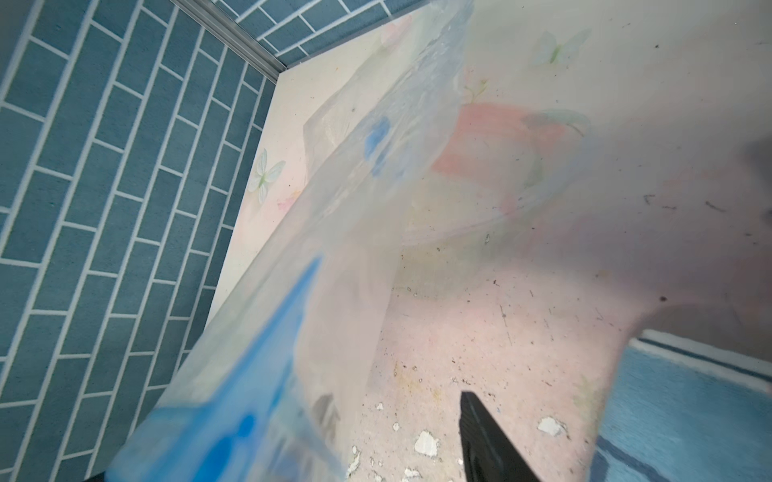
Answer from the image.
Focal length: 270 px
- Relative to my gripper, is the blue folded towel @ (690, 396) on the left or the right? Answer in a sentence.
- Compared with the jaws, the blue folded towel @ (690, 396) is off to the right.
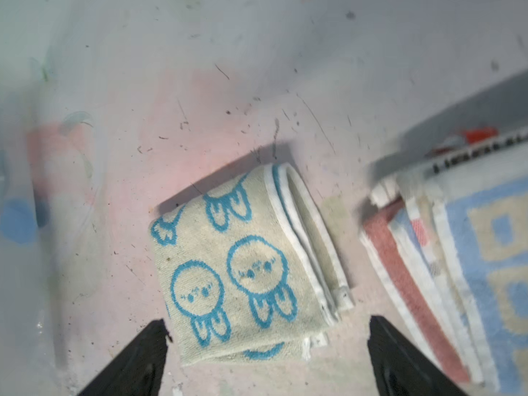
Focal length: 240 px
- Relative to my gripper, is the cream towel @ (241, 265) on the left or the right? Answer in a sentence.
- Compared with the jaws, the cream towel @ (241, 265) is off to the left.
